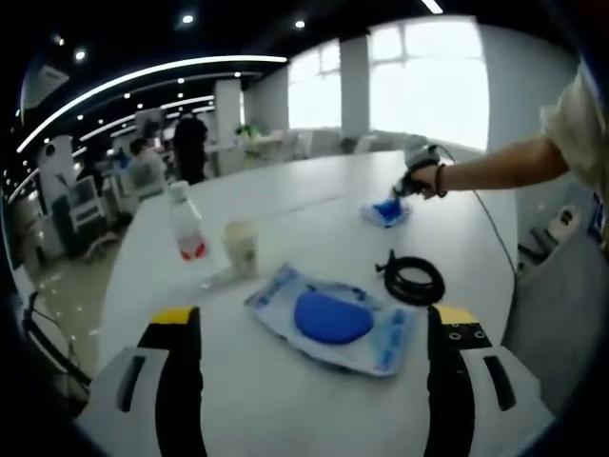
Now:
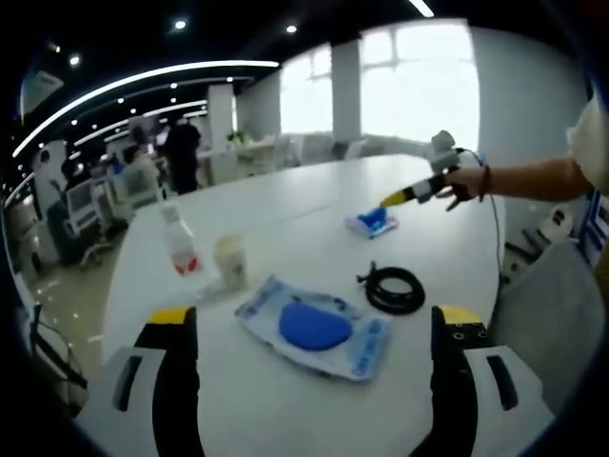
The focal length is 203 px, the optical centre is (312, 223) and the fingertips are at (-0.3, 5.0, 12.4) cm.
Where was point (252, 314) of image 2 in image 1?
[264, 304]
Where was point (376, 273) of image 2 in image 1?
[395, 262]
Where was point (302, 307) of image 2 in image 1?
[318, 297]
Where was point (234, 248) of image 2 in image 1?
[245, 233]
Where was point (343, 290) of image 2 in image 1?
[361, 280]
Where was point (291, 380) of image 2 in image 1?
[304, 375]
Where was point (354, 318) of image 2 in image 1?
[374, 309]
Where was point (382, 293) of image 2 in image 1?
[402, 283]
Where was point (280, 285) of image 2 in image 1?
[294, 273]
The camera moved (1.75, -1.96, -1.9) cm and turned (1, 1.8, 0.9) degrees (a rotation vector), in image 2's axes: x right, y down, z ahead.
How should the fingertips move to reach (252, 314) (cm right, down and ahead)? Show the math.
In image 1: (264, 304)
Lens distortion: small
Corrected for the turn = (264, 304) rotated by (-1, -1.8, -0.9) degrees = (258, 310)
Parallax in x = 258 - 252 = 6 px, too small to triangulate
Depth by eye: about 27.6 cm
Right of the camera: about -9.1 cm
Down from the camera: about 13.8 cm
From the fingertips = (right, down, depth) - fingertips = (-9.1, 13.8, 27.6) - (-0.3, 5.0, 12.4) = (-8.8, 8.8, 15.2) cm
Would closing now pinch that exact spot? no
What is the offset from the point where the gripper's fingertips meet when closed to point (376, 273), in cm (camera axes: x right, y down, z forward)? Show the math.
In image 1: (395, 262)
Lens distortion: too large to triangulate
Depth by eye: about 34.4 cm
Right of the camera: about 11.4 cm
Down from the camera: about 9.1 cm
From the fingertips = (right, down, depth) - fingertips = (11.4, 9.1, 34.4) - (-0.3, 5.0, 12.4) = (11.7, 4.1, 22.0) cm
Would closing now pinch that exact spot? no
